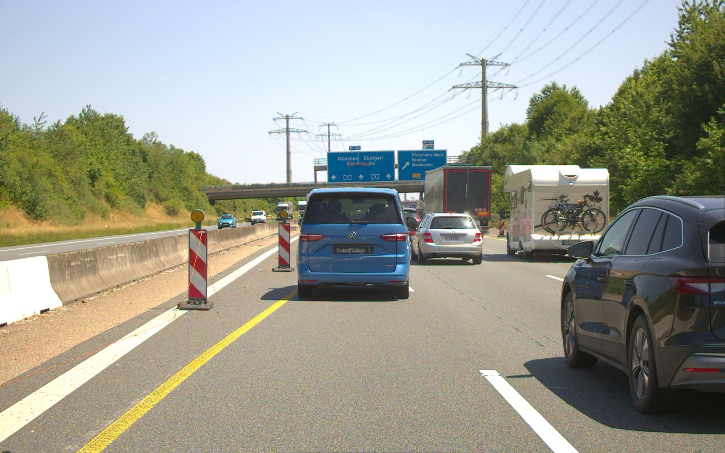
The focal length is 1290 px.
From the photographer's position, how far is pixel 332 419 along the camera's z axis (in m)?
9.34

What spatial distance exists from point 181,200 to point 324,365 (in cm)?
726

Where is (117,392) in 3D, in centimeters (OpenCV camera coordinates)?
(-201, 140, 1071)

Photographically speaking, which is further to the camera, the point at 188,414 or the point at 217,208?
the point at 217,208

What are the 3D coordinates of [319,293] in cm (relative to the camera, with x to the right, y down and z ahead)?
(-68, 118, 2150)

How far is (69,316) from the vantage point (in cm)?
1803

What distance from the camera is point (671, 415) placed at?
9.10 metres

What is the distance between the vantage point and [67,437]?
8410 mm

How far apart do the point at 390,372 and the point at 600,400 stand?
2.35 metres

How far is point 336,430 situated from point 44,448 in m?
1.93

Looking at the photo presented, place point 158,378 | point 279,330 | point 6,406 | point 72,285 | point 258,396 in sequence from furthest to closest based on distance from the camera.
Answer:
point 72,285, point 279,330, point 158,378, point 258,396, point 6,406

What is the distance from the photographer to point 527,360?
12975 mm

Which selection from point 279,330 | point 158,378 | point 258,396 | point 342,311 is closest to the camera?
point 258,396

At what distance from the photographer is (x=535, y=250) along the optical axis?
1580 inches

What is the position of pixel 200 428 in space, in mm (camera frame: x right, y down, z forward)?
(-1101, 1411, 8913)

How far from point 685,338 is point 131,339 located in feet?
25.3

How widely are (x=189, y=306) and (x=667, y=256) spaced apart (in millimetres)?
10764

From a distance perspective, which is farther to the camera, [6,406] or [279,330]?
[279,330]

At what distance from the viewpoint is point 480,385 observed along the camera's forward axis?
1106 cm

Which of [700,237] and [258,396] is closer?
[700,237]

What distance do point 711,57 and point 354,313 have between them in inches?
2099

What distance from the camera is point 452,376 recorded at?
11.6m

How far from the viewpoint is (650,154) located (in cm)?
7146
